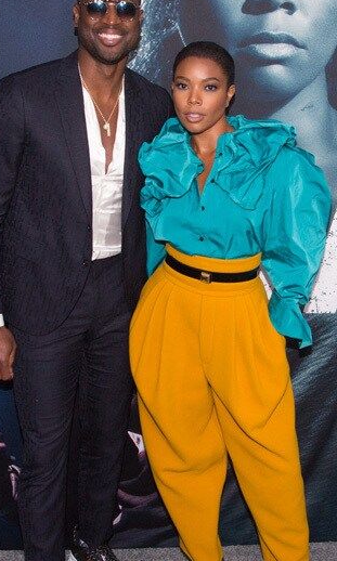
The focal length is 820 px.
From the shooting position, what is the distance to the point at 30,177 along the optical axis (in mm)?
2001

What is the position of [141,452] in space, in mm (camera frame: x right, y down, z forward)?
(-89, 565, 2673)

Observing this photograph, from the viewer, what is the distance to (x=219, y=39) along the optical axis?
225 centimetres

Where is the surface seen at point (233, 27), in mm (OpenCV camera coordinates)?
(174, -679, 2239)

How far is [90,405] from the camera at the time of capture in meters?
2.38

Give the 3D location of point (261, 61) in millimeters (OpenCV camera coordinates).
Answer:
(254, -598, 2274)

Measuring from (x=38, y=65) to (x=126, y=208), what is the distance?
0.41 meters

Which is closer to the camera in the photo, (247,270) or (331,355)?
(247,270)

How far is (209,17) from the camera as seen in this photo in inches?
88.0

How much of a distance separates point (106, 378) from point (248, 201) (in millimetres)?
701

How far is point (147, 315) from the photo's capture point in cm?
215

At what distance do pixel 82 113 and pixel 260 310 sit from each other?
0.66m

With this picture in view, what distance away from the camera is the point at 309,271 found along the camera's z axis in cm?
197

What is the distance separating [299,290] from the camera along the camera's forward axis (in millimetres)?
2011

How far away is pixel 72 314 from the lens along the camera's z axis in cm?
214

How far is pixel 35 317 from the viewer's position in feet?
6.91

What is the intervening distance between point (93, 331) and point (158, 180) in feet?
1.52

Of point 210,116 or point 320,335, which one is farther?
point 320,335

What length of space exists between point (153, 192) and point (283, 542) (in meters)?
1.06

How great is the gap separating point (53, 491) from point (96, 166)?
2.93 ft
